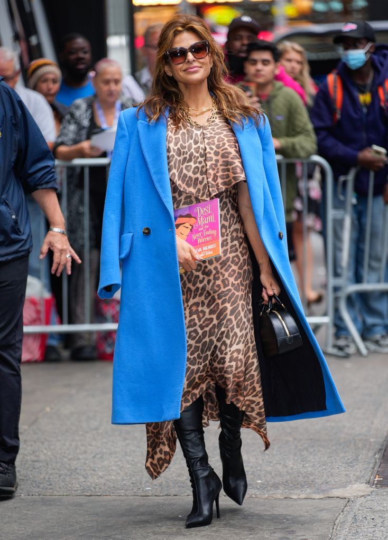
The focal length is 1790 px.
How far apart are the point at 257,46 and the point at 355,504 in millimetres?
6251

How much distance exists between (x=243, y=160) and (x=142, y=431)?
3.31 meters

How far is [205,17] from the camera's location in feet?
89.3

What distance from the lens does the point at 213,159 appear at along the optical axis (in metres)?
7.15

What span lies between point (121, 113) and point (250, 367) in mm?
1179

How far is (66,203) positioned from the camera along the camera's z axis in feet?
44.6

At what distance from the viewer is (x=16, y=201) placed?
26.9 ft

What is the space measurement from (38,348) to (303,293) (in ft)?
8.25

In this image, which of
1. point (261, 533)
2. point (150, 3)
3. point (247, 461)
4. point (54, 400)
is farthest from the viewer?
point (150, 3)

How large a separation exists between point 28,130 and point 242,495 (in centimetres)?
201

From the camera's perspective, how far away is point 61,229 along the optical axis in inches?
328

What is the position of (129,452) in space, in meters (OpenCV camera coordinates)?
(-0.34, 0.95, 9.37)

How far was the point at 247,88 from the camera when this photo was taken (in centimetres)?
1292

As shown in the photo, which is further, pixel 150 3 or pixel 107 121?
pixel 150 3

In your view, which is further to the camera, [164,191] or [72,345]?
[72,345]

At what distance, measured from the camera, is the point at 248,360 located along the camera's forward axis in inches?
292

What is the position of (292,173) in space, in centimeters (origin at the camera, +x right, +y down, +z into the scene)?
(75, -74, 1370)

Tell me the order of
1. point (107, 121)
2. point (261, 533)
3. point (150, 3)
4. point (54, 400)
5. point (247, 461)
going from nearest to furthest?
point (261, 533) < point (247, 461) < point (54, 400) < point (107, 121) < point (150, 3)

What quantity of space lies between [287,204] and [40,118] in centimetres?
200

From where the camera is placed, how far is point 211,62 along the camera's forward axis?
7.29 metres

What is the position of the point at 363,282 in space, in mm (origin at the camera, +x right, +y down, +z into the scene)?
(1318, 98, 13891)

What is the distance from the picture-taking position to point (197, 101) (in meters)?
7.32

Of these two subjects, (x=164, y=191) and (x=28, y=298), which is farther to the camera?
(x=28, y=298)
